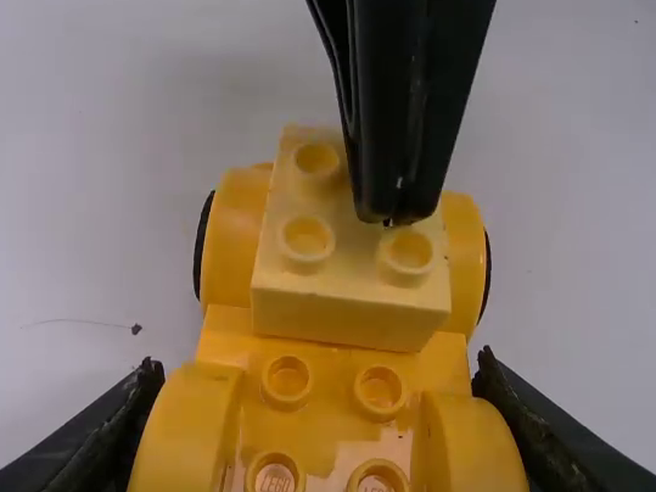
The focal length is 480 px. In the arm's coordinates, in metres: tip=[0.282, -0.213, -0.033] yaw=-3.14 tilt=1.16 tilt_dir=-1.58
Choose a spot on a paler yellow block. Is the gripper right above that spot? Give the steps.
Paler yellow block: at (349, 317)
Where the gripper would land: (311, 389)
Offset right in the image ≈ 0.006 m
Offset up in the image ≈ 0.003 m
Image right, in the arm's axes = (cos(yaw), sin(yaw)) = (cos(-3.14), sin(-3.14)) = (-1.000, -0.002)
Image up, in the arm's axes = (-sin(yaw), cos(yaw)) = (0.002, -1.000)
Move = offset right × image right + offset up × image up = 0.006 × (-1.000, -0.002) + 0.003 × (0.002, -1.000) = (-0.006, -0.003) m
Goal = tip + move = (0.282, -0.213) + (-0.006, -0.003) = (0.276, -0.216) m
Length of the move = √((-0.006)² + (-0.003)²) = 0.007 m
Lined up (within 0.02 m)? 0.007 < 0.02, so yes
